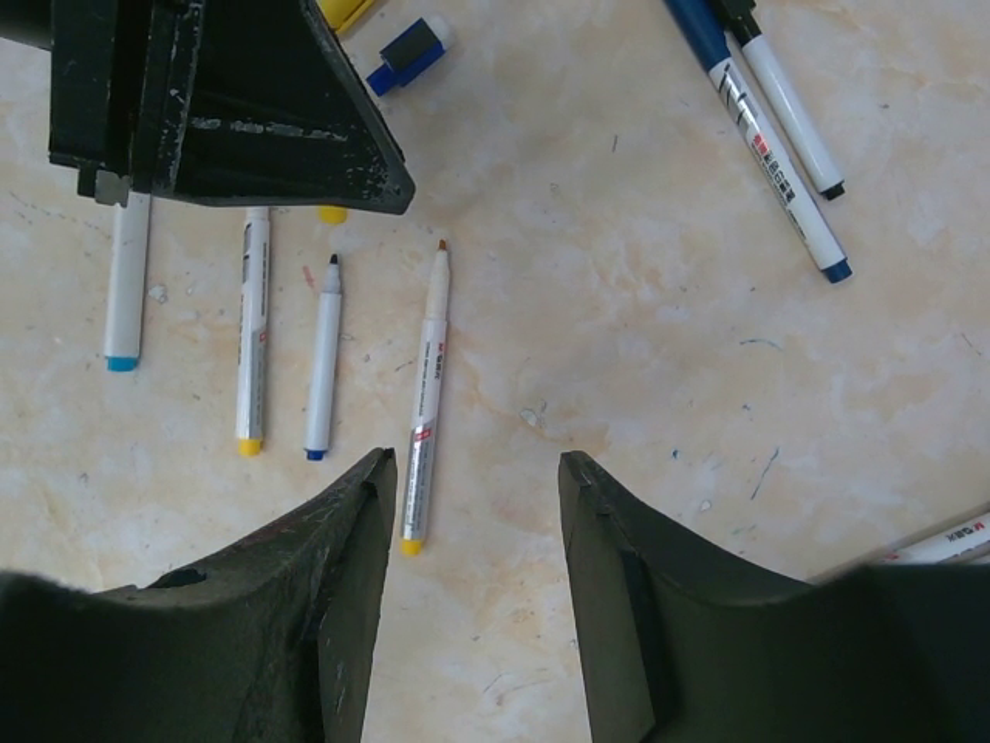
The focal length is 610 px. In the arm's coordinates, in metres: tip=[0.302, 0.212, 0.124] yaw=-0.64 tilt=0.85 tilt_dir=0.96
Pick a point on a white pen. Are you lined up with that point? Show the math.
White pen: pixel (328, 321)
Spot straight below the gripper: (489, 417)
Offset right in the image ≈ -0.067 m
Offset up in the image ≈ 0.040 m
Image right, in the arm's axes = (cos(yaw), sin(yaw)) = (cos(-0.64), sin(-0.64)) = (0.802, -0.597)
Image up, in the arm's axes = (-sin(yaw), cos(yaw)) = (0.597, 0.802)
Move = offset right × image right + offset up × image up = -0.067 × (0.802, -0.597) + 0.040 × (0.597, 0.802) = (-0.030, 0.072) m
New position = tip + move = (0.302, 0.212) + (-0.030, 0.072) = (0.272, 0.284) m
Distance to move = √((-0.030)² + 0.072²) = 0.078 m
Lined up (within 0.02 m)? 0.078 ≥ 0.02, so no
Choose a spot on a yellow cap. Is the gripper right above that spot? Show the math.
Yellow cap: pixel (249, 448)
Spot straight below the gripper: (489, 417)
Offset right in the image ≈ -0.101 m
Offset up in the image ≈ -0.014 m
Image right, in the arm's axes = (cos(yaw), sin(yaw)) = (cos(-0.64), sin(-0.64)) = (0.802, -0.597)
Image up, in the arm's axes = (-sin(yaw), cos(yaw)) = (0.597, 0.802)
Move = offset right × image right + offset up × image up = -0.101 × (0.802, -0.597) + (-0.014) × (0.597, 0.802) = (-0.089, 0.049) m
New position = tip + move = (0.302, 0.212) + (-0.089, 0.049) = (0.213, 0.261) m
Distance to move = √((-0.089)² + 0.049²) = 0.102 m
Lined up (within 0.02 m)? 0.102 ≥ 0.02, so no
